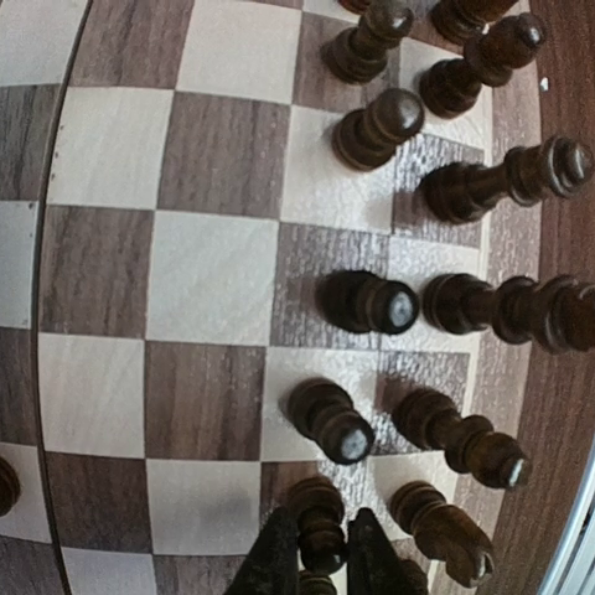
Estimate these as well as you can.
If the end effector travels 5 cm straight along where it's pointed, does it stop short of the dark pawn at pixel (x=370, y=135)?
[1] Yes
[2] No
[2] No
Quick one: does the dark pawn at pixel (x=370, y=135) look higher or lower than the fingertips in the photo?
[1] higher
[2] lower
[1] higher
